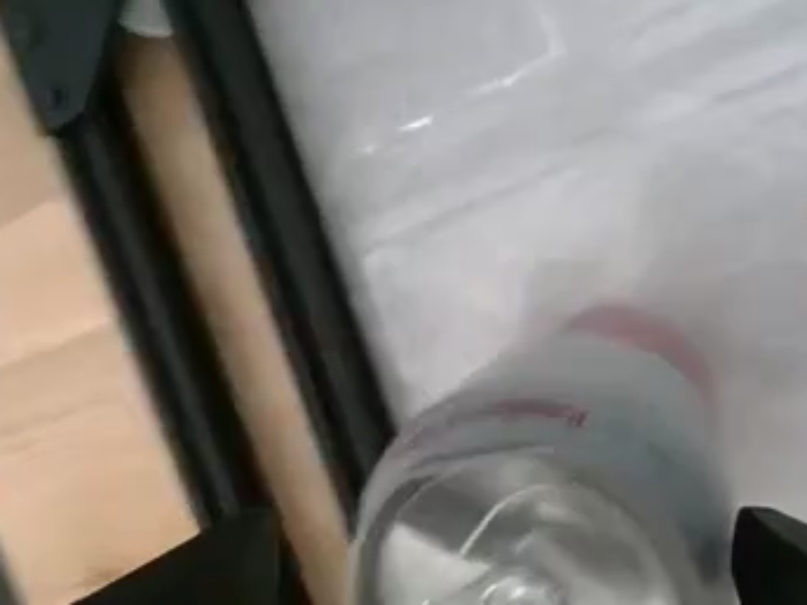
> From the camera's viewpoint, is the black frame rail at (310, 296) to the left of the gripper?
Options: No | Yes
Yes
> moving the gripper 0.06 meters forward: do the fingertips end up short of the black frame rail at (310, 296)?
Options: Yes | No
Yes
